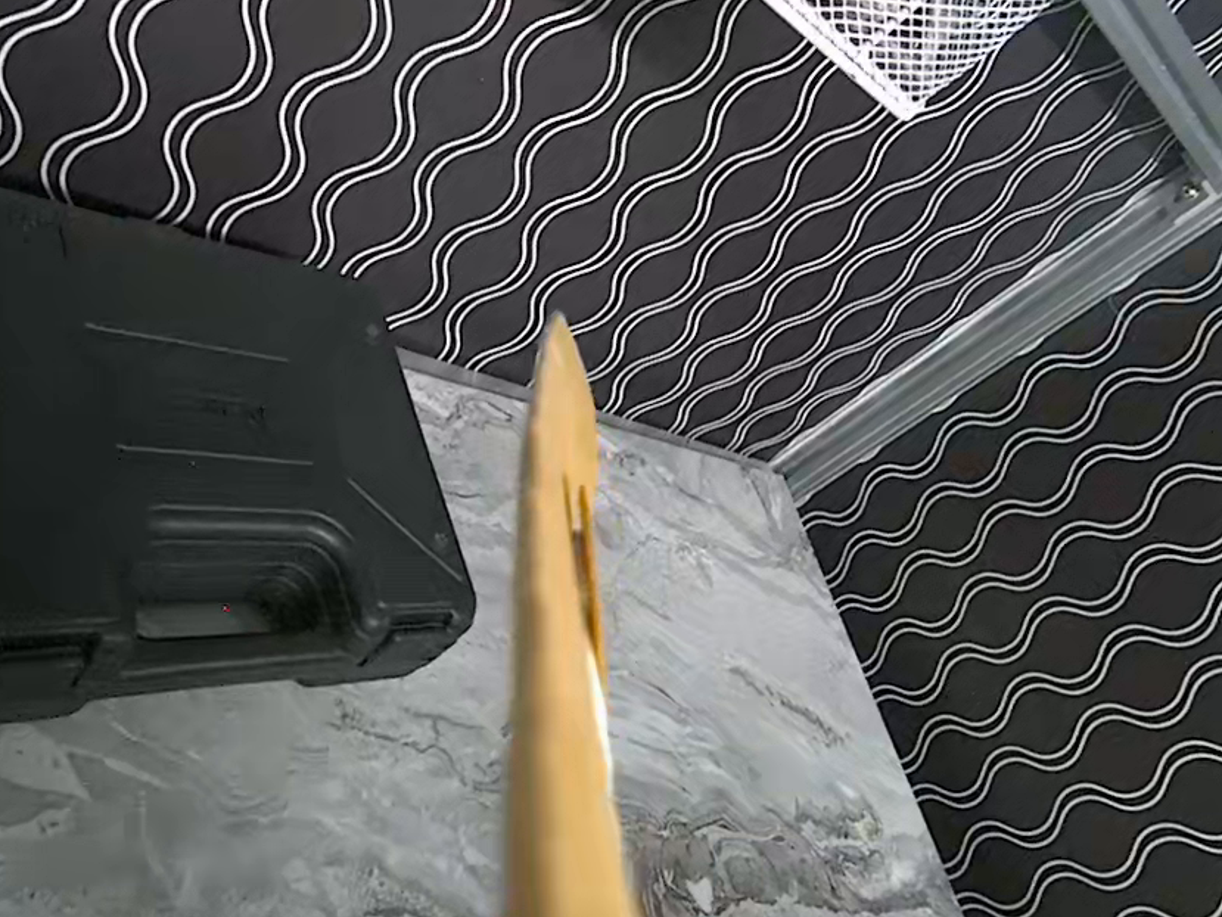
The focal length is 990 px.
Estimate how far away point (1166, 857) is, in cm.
68.2
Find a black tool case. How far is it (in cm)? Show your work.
Pixel: (134, 473)
Opposite edges: (128, 218), (166, 688)
Size in the image = √((166 − 128)² + (688 − 218)²) = 472 px
Physical size ≈ 18.7 cm
Depth = focal length × physical size ÷ size in the image = 990 × 18.7 ÷ 472 = 39.2 cm
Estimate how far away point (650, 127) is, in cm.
55.7
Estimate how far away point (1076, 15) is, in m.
0.574
